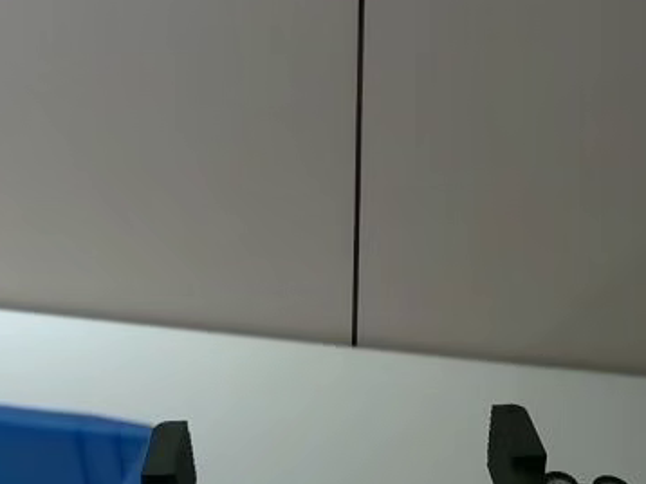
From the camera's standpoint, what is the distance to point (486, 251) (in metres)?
0.560

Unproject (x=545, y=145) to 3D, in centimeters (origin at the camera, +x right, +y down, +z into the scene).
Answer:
(16.2, -7.0, 51.7)

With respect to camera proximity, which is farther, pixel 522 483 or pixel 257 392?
pixel 257 392

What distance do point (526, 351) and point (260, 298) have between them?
0.747ft

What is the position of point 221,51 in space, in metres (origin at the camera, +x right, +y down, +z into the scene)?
(-0.076, -0.143, 0.535)

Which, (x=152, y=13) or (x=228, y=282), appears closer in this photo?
(x=152, y=13)

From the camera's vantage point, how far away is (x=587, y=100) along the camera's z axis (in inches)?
19.65

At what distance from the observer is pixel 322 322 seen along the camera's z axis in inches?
24.17

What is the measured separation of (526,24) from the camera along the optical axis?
1.599ft

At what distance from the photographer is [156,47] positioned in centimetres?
54.4

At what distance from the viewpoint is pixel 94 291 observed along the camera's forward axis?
64.7cm

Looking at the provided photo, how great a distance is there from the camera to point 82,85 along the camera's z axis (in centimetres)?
56.7

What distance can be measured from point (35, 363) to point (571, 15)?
0.491 m

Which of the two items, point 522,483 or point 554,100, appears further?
point 554,100

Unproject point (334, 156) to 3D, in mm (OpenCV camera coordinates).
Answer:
(9, -66, 551)

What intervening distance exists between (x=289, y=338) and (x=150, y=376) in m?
0.126

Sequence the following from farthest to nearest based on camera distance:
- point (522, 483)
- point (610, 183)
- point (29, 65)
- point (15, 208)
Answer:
point (15, 208), point (29, 65), point (610, 183), point (522, 483)

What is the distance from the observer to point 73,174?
60.2cm

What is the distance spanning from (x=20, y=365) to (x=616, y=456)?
1.522 feet

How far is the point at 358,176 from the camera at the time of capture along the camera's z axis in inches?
21.90

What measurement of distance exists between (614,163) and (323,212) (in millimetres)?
220

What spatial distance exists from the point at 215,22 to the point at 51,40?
0.137m

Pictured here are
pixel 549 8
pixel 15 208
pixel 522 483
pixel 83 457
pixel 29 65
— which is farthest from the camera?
pixel 15 208
